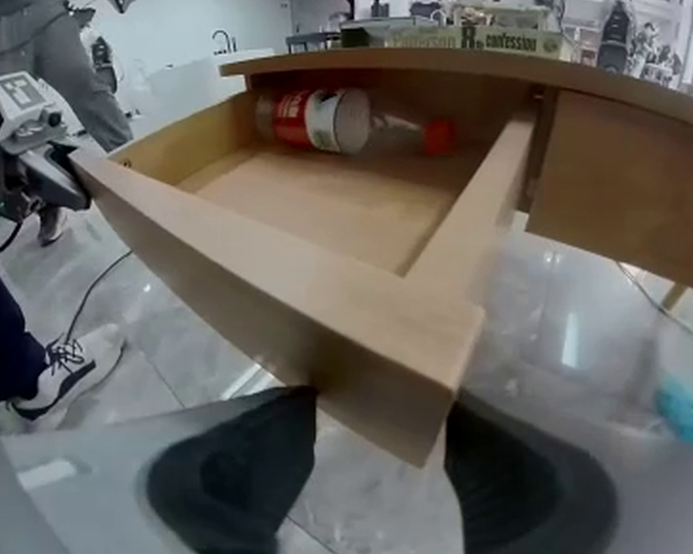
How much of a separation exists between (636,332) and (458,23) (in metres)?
1.271

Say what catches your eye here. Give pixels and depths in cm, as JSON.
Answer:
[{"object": "red-labelled bottle", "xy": [330, 117], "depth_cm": 24.8}]

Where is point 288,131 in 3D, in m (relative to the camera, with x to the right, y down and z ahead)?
(-0.067, -0.159, 0.292)

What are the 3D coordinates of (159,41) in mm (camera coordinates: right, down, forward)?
(-3498, -4064, 3741)

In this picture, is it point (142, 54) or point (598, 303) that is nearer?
point (598, 303)

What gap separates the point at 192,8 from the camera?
3.699 m

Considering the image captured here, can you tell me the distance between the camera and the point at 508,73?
0.133m

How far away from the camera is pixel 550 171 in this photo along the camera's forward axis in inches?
6.57

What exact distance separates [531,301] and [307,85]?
593mm

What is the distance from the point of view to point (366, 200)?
7.46 inches

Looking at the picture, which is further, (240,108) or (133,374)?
(133,374)

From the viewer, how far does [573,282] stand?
57.4 cm

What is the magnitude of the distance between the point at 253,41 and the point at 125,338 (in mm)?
6668

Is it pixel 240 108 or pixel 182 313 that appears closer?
pixel 240 108

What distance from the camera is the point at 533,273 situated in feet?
2.019

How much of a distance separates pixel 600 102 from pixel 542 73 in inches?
1.68

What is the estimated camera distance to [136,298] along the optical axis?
2.198ft

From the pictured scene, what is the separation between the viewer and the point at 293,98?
10.96 inches
